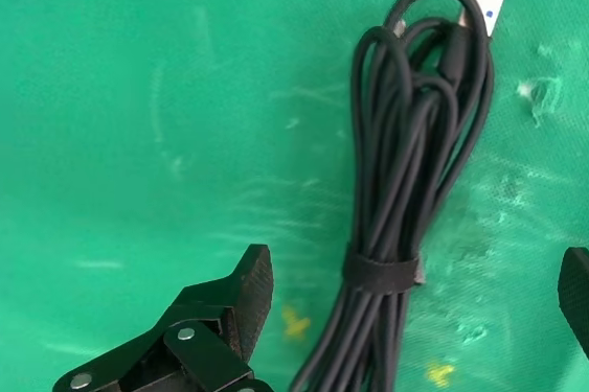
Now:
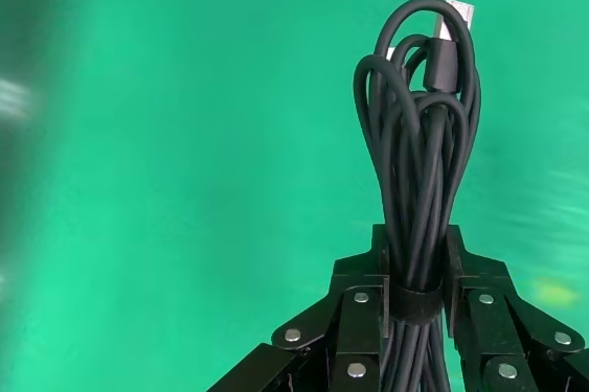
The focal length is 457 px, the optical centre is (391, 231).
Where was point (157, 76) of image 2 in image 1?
out of view
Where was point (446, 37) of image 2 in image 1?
moved
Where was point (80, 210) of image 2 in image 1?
out of view
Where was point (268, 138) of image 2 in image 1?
out of view
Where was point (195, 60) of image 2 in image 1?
out of view
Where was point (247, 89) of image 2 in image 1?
out of view
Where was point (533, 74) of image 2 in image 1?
[177, 20]
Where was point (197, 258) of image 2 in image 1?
out of view
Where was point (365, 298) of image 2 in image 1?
on the gripper
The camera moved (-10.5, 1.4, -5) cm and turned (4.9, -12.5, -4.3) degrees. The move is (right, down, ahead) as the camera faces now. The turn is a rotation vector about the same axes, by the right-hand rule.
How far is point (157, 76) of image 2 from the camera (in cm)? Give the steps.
In image 1: out of view, so can't triangulate
Estimated depth ≈ 25.6 cm
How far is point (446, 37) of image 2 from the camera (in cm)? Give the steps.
In image 1: it moved, so can't triangulate
Estimated depth ≈ 13.8 cm
